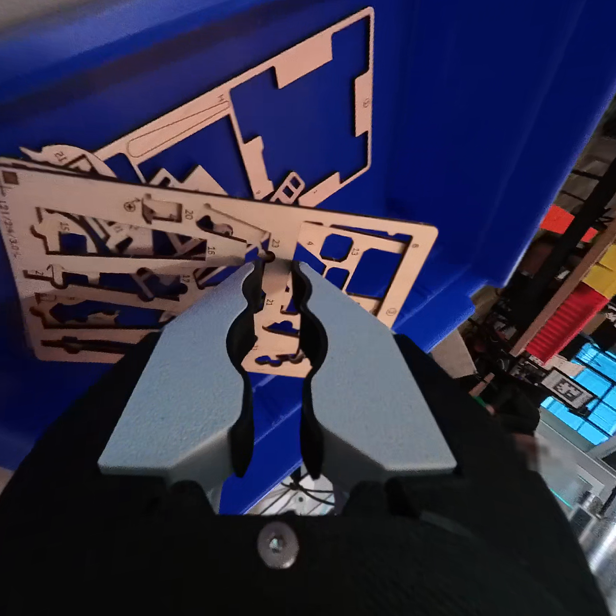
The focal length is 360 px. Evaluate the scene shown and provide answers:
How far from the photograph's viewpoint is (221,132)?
0.524 feet

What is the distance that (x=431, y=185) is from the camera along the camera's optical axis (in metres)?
0.255

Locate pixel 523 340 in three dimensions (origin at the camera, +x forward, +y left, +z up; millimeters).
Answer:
(1687, -939, -140)

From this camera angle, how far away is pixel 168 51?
127 mm

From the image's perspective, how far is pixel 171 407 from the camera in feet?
0.237

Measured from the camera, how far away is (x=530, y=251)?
377.3 centimetres

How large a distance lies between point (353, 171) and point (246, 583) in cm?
23.4

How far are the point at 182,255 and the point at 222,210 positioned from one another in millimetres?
31

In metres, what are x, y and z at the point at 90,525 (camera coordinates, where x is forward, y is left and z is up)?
(0.053, 0.034, -0.034)

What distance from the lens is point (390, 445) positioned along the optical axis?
2.74 inches

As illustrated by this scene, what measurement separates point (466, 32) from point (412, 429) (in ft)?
0.675

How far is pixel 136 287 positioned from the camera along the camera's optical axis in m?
0.156

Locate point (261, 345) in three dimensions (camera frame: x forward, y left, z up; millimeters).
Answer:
(172, 24, -18)

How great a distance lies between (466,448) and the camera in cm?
7.1

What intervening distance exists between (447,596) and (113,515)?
0.049 meters

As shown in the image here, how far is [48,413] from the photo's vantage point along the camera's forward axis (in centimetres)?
15.4
